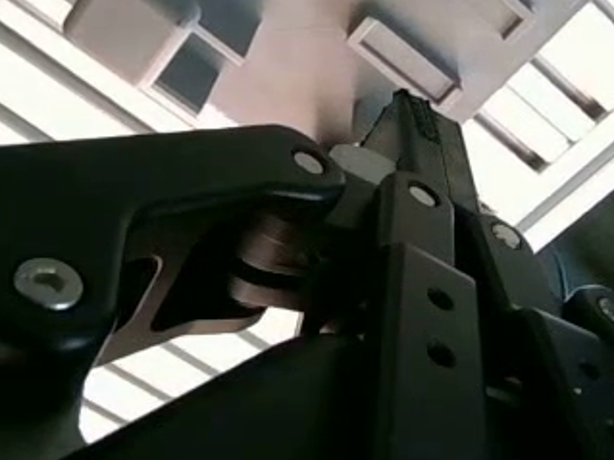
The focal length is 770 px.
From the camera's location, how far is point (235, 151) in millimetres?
111

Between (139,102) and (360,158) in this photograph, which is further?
(139,102)

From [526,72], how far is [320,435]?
1.035 feet

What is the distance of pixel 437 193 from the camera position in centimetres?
12.9

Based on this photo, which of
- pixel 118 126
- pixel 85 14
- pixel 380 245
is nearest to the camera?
pixel 380 245

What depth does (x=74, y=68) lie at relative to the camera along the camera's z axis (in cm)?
38.2

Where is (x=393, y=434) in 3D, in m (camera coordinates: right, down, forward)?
(0.008, 0.019, 0.072)

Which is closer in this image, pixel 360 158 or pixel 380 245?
pixel 380 245

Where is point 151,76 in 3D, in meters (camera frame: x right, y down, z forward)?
(-0.045, -0.045, 0.222)

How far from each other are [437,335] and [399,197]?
0.121 feet

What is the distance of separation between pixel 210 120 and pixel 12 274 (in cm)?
32.0

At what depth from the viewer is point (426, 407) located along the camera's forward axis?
7.7cm

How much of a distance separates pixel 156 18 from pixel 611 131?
25.6 cm

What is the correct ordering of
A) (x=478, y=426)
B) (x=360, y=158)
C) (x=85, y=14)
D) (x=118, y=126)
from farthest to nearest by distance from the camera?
(x=118, y=126) > (x=85, y=14) > (x=360, y=158) > (x=478, y=426)

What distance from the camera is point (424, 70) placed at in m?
0.348

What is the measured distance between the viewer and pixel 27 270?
7.8 centimetres

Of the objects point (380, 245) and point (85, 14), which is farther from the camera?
point (85, 14)

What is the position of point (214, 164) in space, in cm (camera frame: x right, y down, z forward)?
(-1.3, -0.9, 10.7)

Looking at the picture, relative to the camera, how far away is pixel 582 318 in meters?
0.114

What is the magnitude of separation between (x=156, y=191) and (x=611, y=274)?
1502mm

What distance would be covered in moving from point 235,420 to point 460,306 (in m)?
0.034

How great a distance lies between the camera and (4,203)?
85 millimetres

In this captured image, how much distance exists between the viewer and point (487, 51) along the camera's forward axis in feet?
1.142
